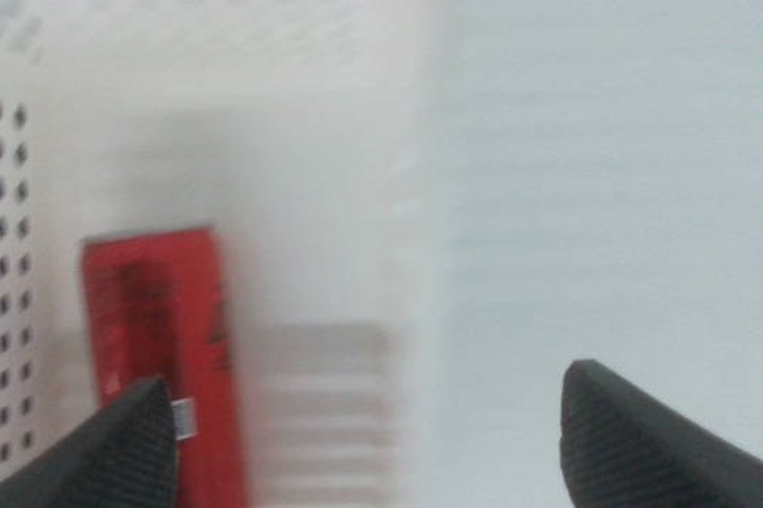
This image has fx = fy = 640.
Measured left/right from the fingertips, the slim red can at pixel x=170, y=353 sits 7cm to the left.
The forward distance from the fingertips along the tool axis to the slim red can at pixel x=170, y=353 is 10cm.
